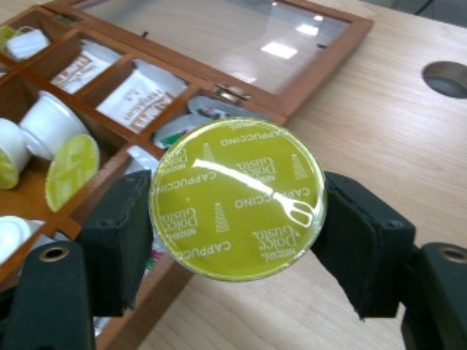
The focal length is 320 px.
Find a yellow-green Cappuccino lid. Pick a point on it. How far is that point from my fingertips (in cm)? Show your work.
Where the fingertips would meet: pixel (231, 193), depth: about 11.2 cm
Yellow-green Cappuccino lid: pixel (238, 200), depth: about 8.5 cm
Ahead = object depth - fingertip depth = 8.5 - 11.2 = -2.7 cm
Right of the fingertips: about 0.0 cm
Down from the fingertips: about 0.0 cm
Distance = sqrt(ahead^2 + right^2 + down^2) = sqrt((-2.7)^2 + 0.0^2 + 0.0^2) = 2.7 cm
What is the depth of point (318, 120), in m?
0.26
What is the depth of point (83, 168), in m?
0.19
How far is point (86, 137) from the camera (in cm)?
20.3
